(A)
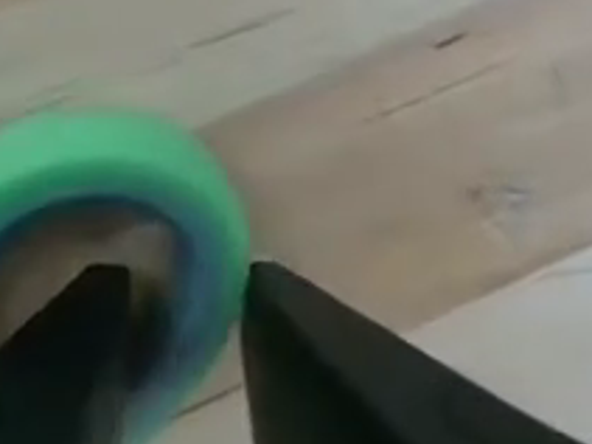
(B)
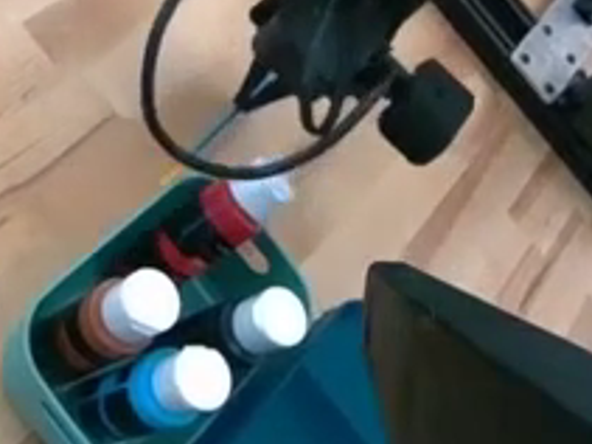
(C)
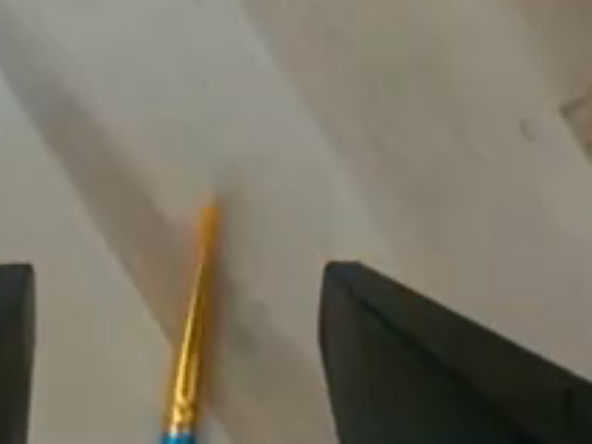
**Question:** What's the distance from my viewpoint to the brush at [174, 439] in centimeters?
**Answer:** It's 17.8 cm away.

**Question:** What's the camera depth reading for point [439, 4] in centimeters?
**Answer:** About 19.1 cm.

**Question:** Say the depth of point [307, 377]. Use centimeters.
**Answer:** Its depth is about 18.8 cm.

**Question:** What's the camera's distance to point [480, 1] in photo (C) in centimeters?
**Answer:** It's about 19.3 cm away.

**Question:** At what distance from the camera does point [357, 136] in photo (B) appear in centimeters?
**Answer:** The camera is 65.3 cm from point [357, 136] in photo (B).

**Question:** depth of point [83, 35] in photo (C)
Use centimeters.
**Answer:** Maybe 17.0 cm.

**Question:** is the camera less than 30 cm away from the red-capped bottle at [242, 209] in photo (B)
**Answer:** no

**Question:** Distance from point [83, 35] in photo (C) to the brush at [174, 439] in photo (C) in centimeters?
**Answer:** The distance is about 8.0 cm.

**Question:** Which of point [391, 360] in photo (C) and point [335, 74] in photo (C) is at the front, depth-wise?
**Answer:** Point [391, 360] in photo (C), by the look of it.

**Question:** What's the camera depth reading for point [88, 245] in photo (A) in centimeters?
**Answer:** About 9.5 cm.

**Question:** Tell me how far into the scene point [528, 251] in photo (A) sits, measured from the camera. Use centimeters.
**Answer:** The depth is 11.1 cm.

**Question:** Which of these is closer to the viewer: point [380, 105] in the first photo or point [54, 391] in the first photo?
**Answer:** Point [54, 391] in the first photo is nearer the lens.

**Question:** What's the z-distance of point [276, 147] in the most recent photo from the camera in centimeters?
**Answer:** 18.3 cm from the camera.

